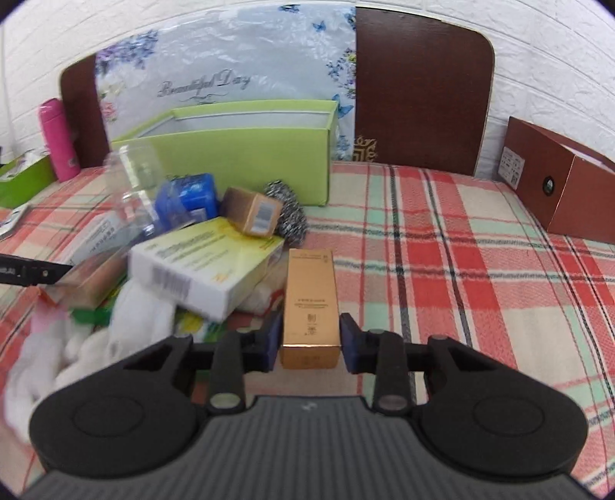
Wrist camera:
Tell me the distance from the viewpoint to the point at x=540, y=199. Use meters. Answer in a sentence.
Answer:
Relative to the camera, the point at x=540, y=199 sits at a depth of 0.29 meters.
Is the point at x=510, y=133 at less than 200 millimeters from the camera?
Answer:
no
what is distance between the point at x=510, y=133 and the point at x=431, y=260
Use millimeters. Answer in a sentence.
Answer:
The real-world distance between the point at x=510, y=133 and the point at x=431, y=260 is approximately 307 millimeters.
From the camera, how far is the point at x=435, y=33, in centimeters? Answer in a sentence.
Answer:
Relative to the camera, the point at x=435, y=33 sits at a depth of 29 centimeters.
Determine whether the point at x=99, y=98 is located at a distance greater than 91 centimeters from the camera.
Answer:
no
